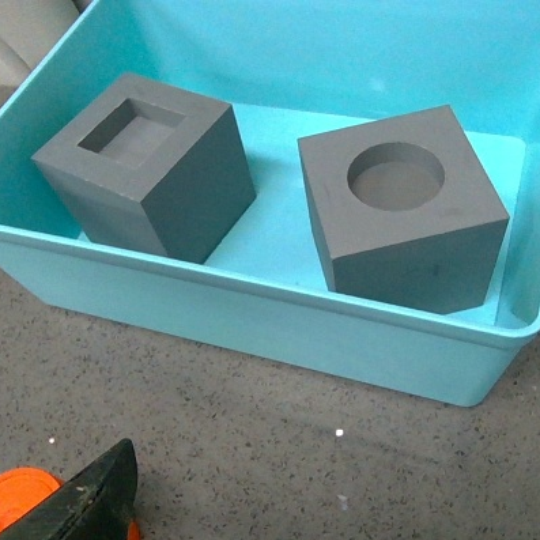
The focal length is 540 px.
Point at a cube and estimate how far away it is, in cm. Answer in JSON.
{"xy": [147, 166], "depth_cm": 30.9}
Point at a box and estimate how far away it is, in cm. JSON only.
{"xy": [301, 68], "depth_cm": 40.7}
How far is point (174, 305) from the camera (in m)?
0.295
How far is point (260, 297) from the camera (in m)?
0.251
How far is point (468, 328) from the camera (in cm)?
21.2
